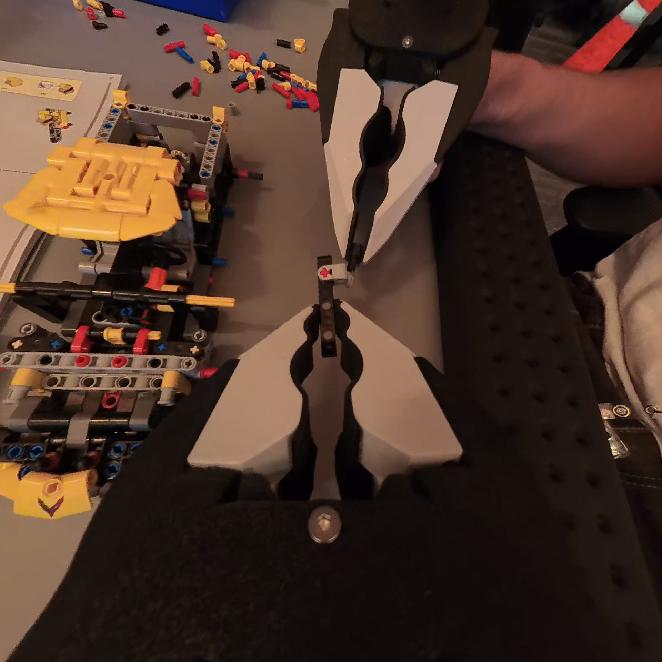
Find the real distance, not the image one, between the surface at (266, 34) and the surface at (203, 258). 34.4cm
From where this photo was taken, how far away is the surface at (241, 164)? 24.2cm
Find the depth of the surface at (203, 258). 18.3cm
Find the depth of the surface at (266, 34). 33.5cm
How distant is the surface at (276, 308) from the surface at (185, 447)? 13.3cm
Estimate the distance from the camera to the surface at (429, 233). 24.2cm
From where this photo was taken, how far away is the surface at (342, 583)? 4.3cm
